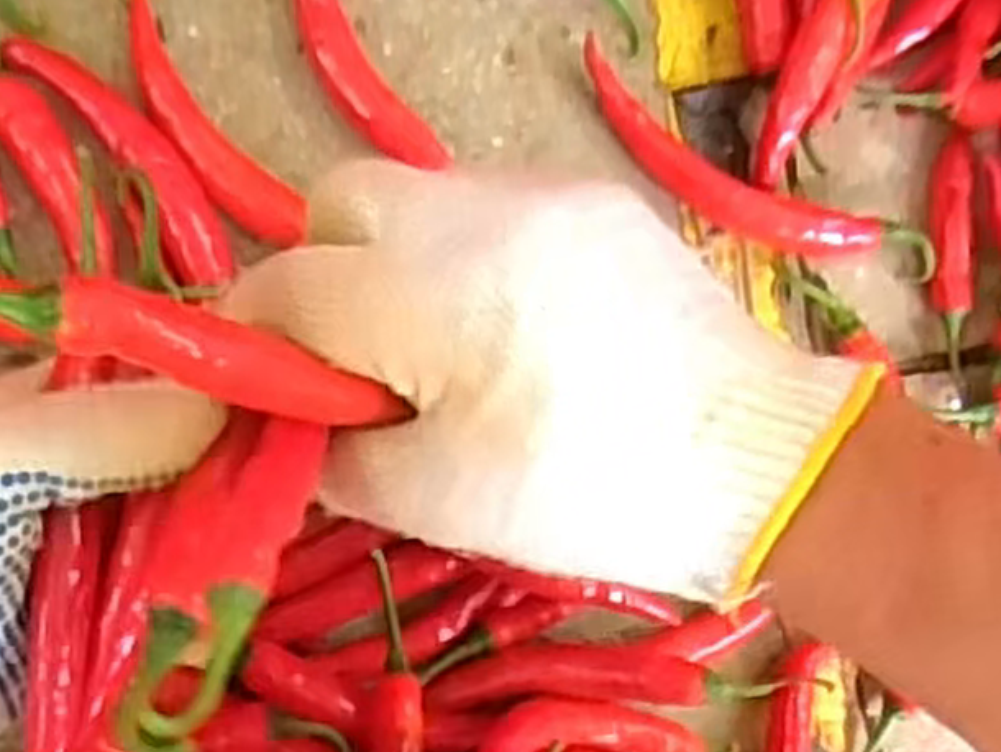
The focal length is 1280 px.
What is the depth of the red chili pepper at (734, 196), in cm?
52.8
